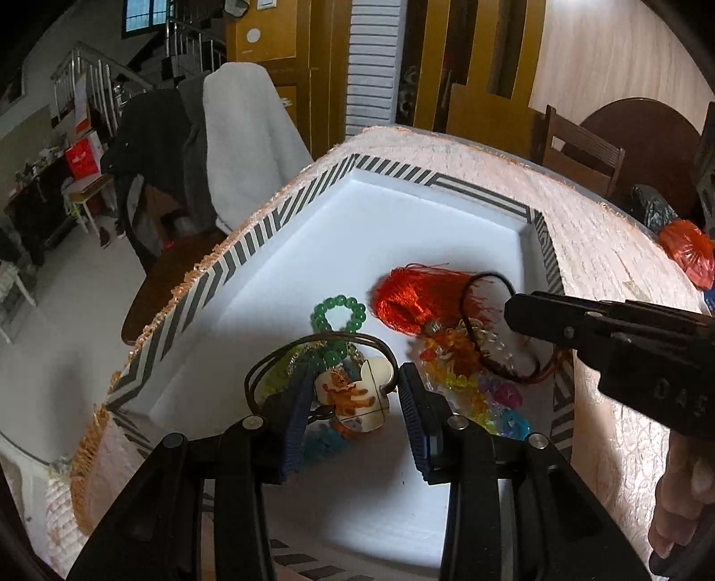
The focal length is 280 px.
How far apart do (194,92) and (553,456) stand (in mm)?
880

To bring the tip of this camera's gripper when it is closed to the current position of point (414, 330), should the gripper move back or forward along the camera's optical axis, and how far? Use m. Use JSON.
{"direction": "forward", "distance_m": 0.041}

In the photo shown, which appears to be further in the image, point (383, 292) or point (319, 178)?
point (319, 178)

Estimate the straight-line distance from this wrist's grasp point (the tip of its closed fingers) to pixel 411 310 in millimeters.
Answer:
59

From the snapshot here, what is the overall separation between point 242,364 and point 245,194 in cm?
65.5

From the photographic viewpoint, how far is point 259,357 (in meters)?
0.155

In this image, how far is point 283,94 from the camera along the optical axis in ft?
2.671

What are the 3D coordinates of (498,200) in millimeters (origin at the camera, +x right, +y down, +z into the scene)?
(150, -107, 253)

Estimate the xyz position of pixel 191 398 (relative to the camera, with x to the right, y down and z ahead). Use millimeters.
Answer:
(-98, 58, 133)

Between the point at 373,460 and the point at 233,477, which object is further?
the point at 373,460

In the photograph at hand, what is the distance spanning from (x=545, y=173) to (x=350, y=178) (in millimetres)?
492

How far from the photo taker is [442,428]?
7.5 cm

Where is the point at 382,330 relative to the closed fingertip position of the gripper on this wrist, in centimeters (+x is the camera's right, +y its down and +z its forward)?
(1.6, -1.6, 4.3)

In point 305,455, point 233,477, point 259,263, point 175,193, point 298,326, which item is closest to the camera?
point 233,477

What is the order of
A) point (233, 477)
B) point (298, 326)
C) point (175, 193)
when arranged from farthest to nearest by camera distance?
point (175, 193) > point (298, 326) > point (233, 477)

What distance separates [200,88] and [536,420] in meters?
0.898

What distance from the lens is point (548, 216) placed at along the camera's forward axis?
314 mm

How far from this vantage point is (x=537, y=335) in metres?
0.107

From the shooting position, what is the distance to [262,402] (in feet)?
0.448

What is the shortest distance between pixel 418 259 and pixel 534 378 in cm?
12.9

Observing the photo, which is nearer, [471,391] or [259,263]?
[471,391]

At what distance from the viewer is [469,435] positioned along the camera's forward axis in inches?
2.69

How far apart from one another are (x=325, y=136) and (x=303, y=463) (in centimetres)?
113.8

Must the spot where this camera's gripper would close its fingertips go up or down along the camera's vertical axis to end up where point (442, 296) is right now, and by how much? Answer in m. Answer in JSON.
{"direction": "up", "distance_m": 0.038}

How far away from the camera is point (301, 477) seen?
0.371 feet

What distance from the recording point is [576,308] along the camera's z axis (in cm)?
8.8

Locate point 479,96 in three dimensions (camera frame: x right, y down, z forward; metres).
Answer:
(0.429, -0.722, 0.703)
